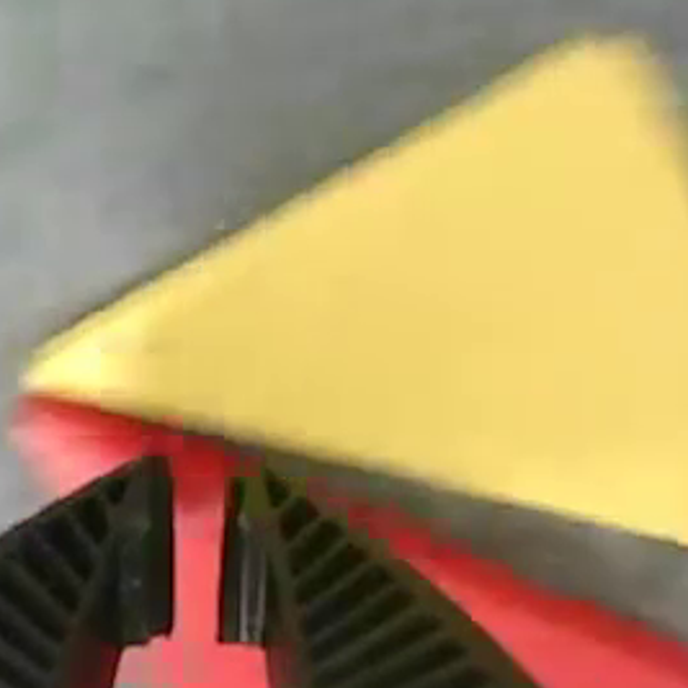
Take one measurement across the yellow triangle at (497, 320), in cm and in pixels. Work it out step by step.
Actual span ~ 5.0 cm
Edge pixels: (457, 489), (562, 47)
Span in the image = sqrt((562 - 457)**2 + (489 - 47)**2) = 454 px
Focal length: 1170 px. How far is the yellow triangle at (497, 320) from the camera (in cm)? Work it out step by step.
Distance from the camera = focal length * actual span / span in the image = 1170 * 5.0 / 454 = 12.9 cm
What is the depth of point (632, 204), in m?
0.121
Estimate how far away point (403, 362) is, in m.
0.128
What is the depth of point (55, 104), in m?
0.122
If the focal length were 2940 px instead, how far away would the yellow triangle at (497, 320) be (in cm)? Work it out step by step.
Distance from the camera = focal length * actual span / span in the image = 2940 * 5.0 / 454 = 32.4 cm
